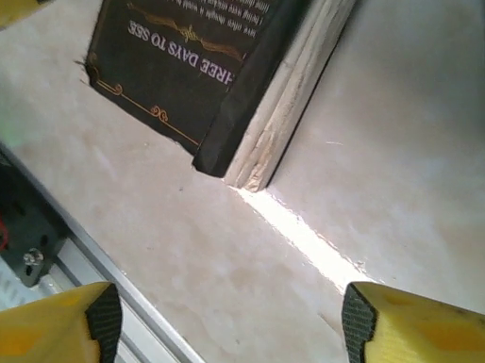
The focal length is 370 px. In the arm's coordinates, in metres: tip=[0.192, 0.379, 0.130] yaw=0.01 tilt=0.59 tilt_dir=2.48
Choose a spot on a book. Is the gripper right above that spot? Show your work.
Book: at (221, 24)
Spot straight below the gripper: (331, 209)
Gap right in the picture ≈ -0.051 m
Gap up in the picture ≈ 0.095 m
Picture right, in the arm's axes = (cos(yaw), sin(yaw)) = (cos(0.01), sin(0.01)) = (1.000, 0.010)
Picture up, in the arm's axes = (-sin(yaw), cos(yaw)) = (-0.010, 1.000)
Move = gap right × picture right + gap up × picture up = -0.051 × (1.000, 0.010) + 0.095 × (-0.010, 1.000) = (-0.052, 0.094) m
Goal = tip + move = (0.192, 0.379) + (-0.052, 0.094) = (0.140, 0.473) m
Distance to move = √((-0.052)² + 0.094²) = 0.107 m
Lined up (within 0.02 m)? 0.107 ≥ 0.02, so no
